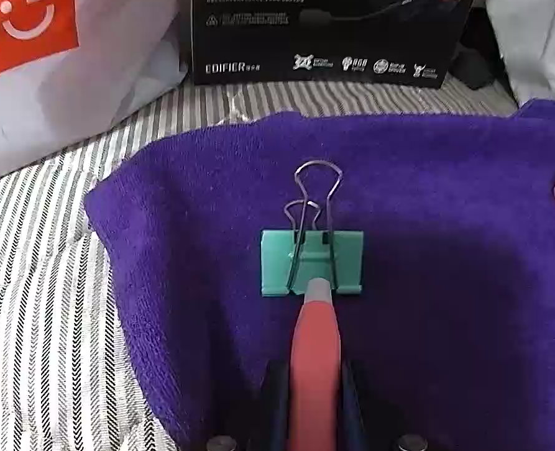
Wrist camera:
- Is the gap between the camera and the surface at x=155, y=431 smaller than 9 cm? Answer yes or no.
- No.
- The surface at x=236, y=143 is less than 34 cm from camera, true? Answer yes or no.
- Yes.
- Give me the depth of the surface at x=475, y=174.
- The camera depth at the surface at x=475, y=174 is 21.3 cm.
